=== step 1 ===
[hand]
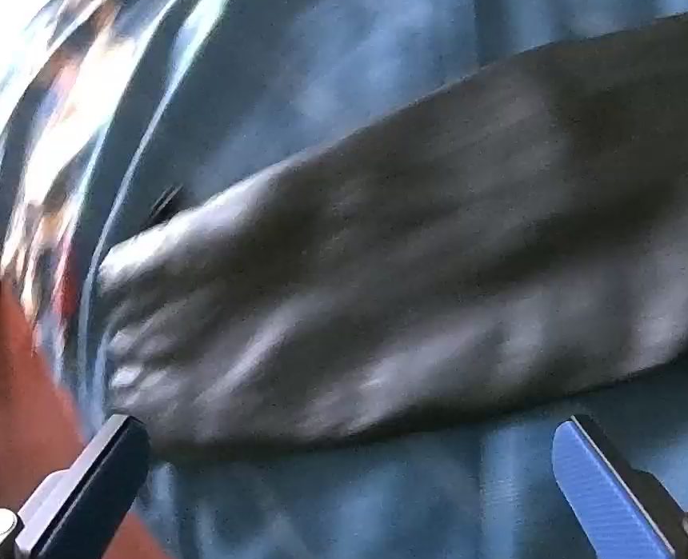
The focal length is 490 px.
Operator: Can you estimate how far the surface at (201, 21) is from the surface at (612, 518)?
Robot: 282 millimetres
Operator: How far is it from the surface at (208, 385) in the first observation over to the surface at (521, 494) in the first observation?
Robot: 126 millimetres
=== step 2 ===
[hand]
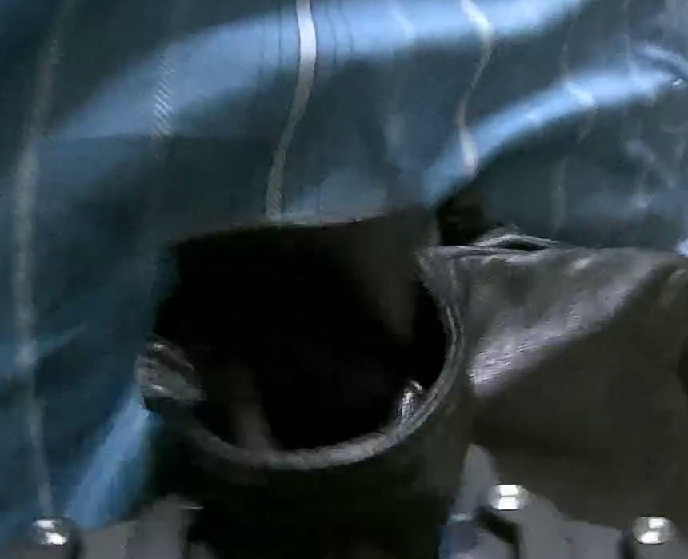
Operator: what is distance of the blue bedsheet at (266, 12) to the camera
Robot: 130 millimetres
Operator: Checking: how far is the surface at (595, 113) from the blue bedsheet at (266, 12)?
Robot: 181 millimetres
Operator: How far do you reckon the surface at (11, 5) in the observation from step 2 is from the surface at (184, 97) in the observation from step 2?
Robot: 56 millimetres
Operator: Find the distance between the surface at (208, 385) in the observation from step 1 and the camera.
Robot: 190 millimetres
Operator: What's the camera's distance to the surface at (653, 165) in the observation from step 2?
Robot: 255 millimetres
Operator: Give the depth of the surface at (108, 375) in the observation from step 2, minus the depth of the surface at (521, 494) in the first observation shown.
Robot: -24 millimetres
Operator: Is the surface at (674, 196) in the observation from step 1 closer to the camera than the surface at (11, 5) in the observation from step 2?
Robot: no
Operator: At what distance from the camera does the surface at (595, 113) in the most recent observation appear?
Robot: 221 millimetres
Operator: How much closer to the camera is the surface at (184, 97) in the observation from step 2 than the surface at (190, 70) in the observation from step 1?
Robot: 115 millimetres
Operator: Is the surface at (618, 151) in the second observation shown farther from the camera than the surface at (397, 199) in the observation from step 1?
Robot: yes
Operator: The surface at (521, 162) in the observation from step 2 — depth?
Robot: 193 millimetres
